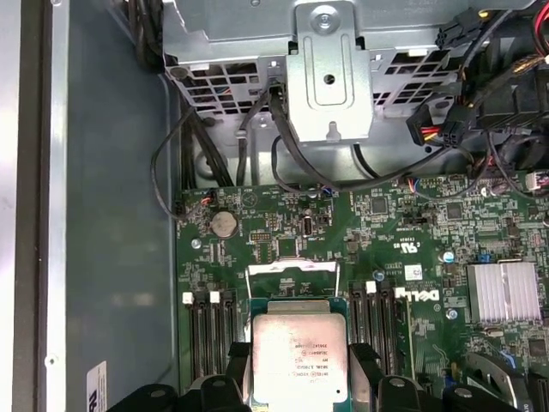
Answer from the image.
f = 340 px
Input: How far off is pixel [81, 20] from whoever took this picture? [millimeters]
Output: Its depth is about 152 millimeters.
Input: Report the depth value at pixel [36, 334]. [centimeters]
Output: The depth is 12.1 centimeters.
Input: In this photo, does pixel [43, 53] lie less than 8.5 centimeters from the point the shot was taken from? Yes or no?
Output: No
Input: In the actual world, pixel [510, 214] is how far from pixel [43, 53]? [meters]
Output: I get 0.311 meters.
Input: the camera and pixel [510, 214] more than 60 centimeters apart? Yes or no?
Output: No
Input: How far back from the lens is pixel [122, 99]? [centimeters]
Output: Pixel [122, 99] sits about 19.7 centimeters away.
